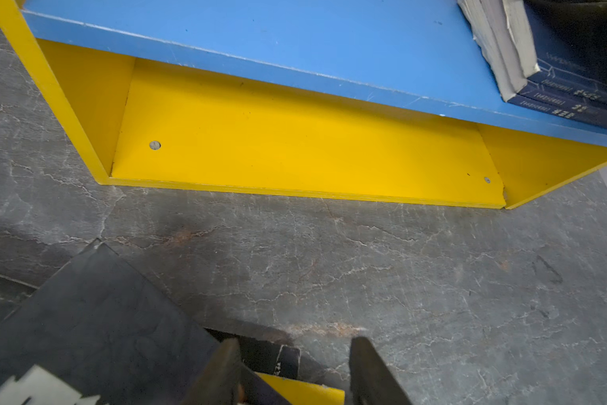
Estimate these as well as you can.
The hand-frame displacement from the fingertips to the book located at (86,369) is 10 centimeters to the left, 4 centimeters down and 2 centimeters forward.
